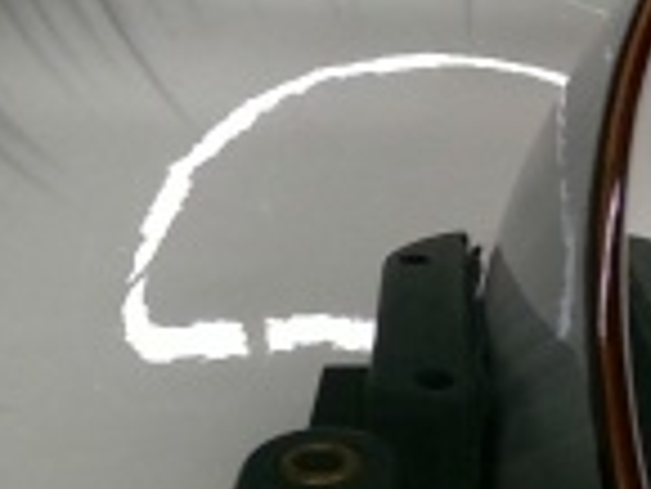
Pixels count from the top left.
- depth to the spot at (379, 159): 14 cm
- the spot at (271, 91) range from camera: 14 cm
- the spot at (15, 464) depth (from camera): 11 cm
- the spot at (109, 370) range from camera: 12 cm
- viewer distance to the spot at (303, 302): 13 cm
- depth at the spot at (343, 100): 14 cm
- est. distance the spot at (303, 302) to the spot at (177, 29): 4 cm
